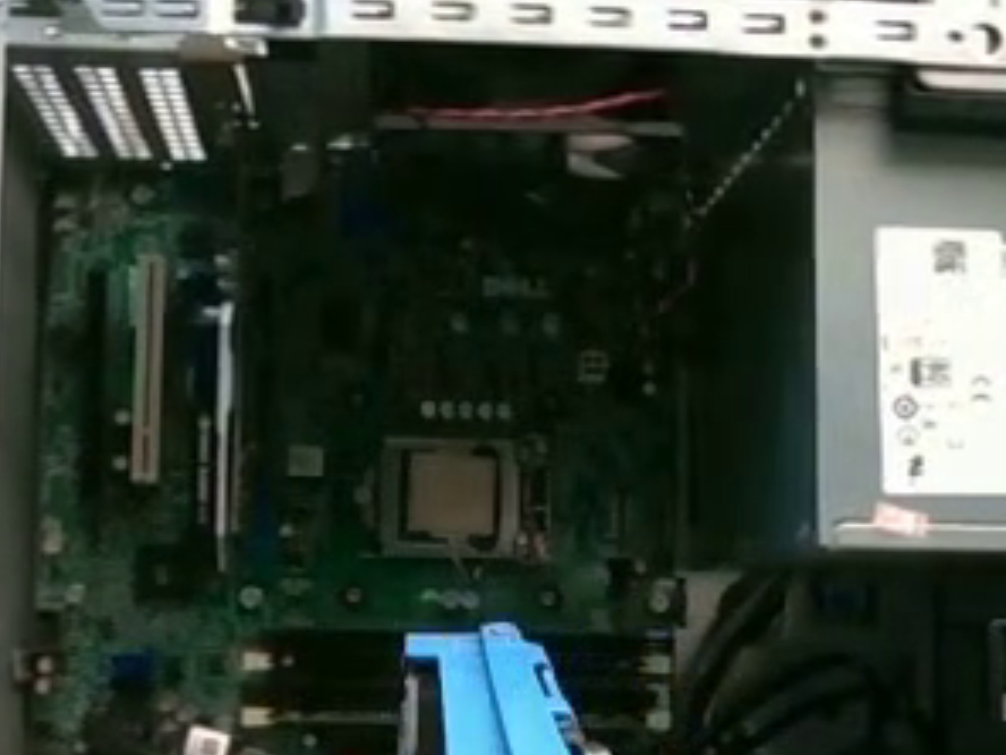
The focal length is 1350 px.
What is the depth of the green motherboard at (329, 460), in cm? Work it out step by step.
Physical size ≈ 24.5 cm
Endpoints: (42, 460), (678, 460)
Apparent size = 678 - 42 = 636 px
Depth = focal length × physical size / apparent size = 1350 × 24.5 / 636 = 52.0 cm
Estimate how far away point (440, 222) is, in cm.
52.3
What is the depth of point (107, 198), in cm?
51.8
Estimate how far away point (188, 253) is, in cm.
51.7
